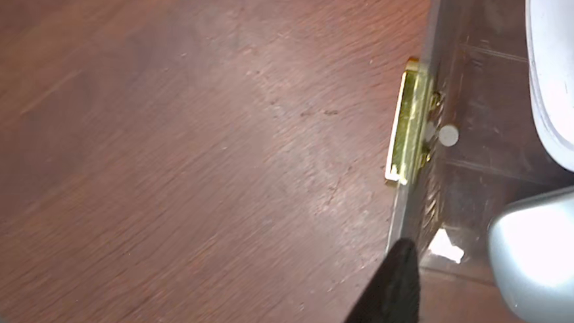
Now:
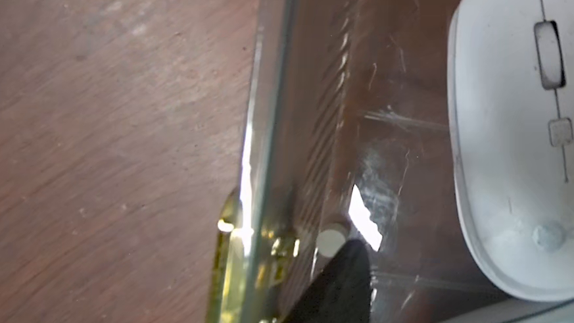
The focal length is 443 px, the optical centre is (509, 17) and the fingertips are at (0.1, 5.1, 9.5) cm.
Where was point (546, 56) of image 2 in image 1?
out of view
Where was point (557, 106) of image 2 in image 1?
out of view
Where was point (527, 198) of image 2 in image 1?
out of view
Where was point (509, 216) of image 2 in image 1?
[566, 96]
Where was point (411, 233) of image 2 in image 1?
[503, 145]
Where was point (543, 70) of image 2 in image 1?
out of view
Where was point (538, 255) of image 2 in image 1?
out of view
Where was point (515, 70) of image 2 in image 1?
[567, 4]
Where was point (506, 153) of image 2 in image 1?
[563, 55]
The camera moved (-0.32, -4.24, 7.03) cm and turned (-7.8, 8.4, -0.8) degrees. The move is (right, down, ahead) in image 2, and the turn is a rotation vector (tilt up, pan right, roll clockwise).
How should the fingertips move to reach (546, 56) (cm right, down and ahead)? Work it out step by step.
Same point in image 1: out of view, so can't triangulate
Estimated depth ≈ 10.6 cm
Right of the camera = (x - centre x) × depth / focal length = (546 - 509) × 10.6 / 443 = 0.9 cm
Down from the camera = (y - centre y) × depth / focal length = (56 - 17) × 10.6 / 443 = 0.9 cm
From the fingertips = (right, down, depth) - fingertips = (0.9, 0.9, 10.6) - (0.1, 5.1, 9.5) = (0.8, -4.2, 1.1) cm
Between the fingers? no
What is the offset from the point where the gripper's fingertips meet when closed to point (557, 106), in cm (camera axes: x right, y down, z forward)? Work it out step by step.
Same point in image 1: out of view, so can't triangulate
Estimated depth ≈ 10.7 cm
Right of the camera ≈ 1.2 cm
Down from the camera ≈ 2.0 cm
From the fingertips = (right, down, depth) - fingertips = (1.2, 2.0, 10.7) - (0.1, 5.1, 9.5) = (1.1, -3.1, 1.2) cm
Between the fingers? no
